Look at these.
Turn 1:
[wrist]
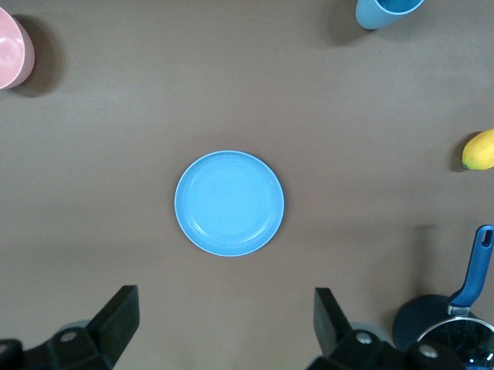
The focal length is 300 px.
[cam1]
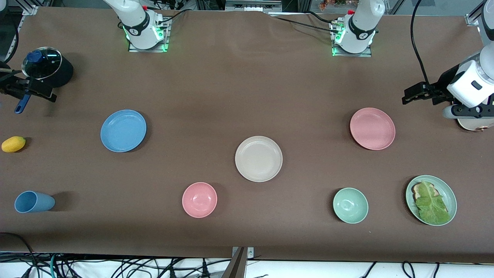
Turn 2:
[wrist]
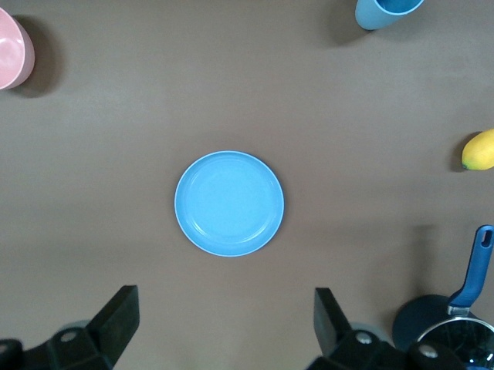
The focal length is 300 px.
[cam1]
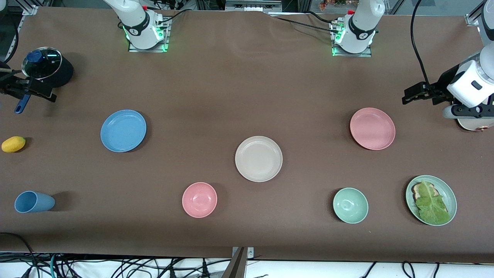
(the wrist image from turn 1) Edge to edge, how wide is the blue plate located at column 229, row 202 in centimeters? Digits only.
20.2
